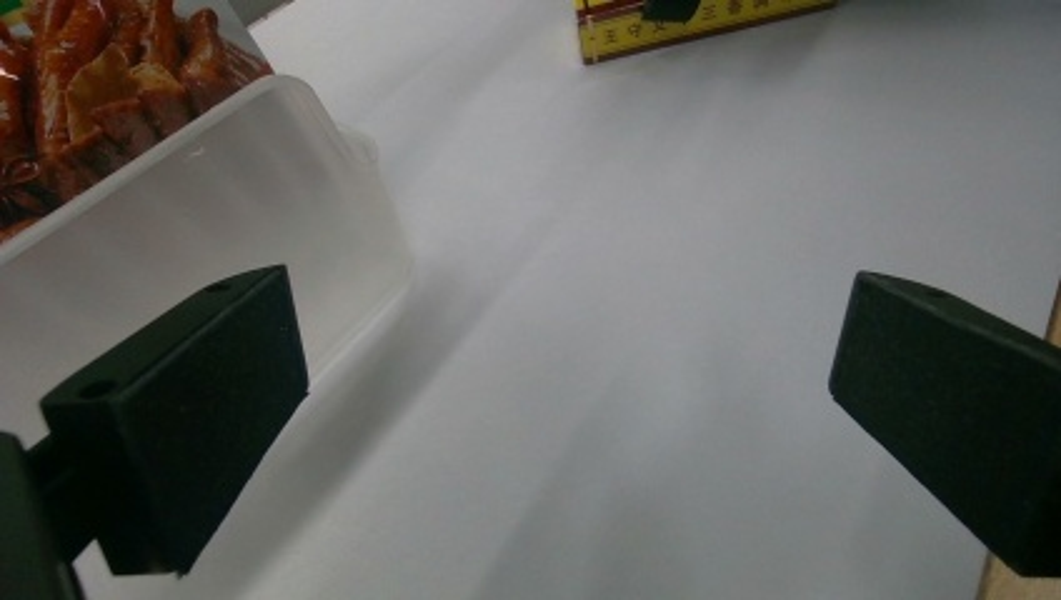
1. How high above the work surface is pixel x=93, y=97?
7.9 cm
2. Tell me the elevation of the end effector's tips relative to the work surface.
5.0 cm
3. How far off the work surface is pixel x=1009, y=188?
0.0 cm
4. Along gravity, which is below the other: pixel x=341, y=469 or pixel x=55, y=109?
Pixel x=341, y=469
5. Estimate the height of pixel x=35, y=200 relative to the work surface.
5.9 cm
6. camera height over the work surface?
14.2 cm
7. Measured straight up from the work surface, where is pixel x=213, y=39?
8.0 cm
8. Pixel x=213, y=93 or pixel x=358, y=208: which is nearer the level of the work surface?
Pixel x=358, y=208
